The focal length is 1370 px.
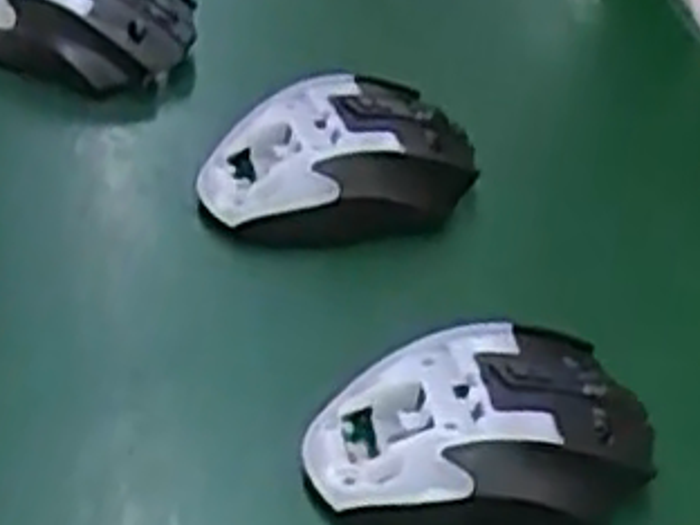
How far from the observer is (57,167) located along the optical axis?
58.5cm

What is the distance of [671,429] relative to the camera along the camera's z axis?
2.364ft

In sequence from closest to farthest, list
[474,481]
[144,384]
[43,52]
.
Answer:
[474,481]
[144,384]
[43,52]

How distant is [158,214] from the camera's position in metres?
0.56

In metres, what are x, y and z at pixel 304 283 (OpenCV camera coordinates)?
(-0.018, 0.008, 0.533)

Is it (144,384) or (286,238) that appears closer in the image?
(144,384)

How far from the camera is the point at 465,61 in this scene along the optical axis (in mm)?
843

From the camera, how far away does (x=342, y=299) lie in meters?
0.52

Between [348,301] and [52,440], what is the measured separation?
0.12 metres

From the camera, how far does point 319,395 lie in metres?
0.48

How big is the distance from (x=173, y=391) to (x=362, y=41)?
0.41 meters

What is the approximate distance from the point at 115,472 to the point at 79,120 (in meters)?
0.20

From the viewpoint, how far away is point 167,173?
0.57 meters

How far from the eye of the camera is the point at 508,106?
34.19 inches

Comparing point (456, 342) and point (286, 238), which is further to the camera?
point (286, 238)

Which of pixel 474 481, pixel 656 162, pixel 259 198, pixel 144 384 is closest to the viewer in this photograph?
pixel 474 481

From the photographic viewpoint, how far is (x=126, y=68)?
61.7 cm

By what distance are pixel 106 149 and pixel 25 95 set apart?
0.196ft

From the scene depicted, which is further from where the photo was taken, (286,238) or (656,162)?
(656,162)

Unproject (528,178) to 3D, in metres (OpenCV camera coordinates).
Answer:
(0.116, -0.055, 0.887)

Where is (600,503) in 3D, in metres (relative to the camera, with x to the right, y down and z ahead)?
(0.082, 0.079, 0.456)

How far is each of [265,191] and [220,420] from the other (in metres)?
0.11
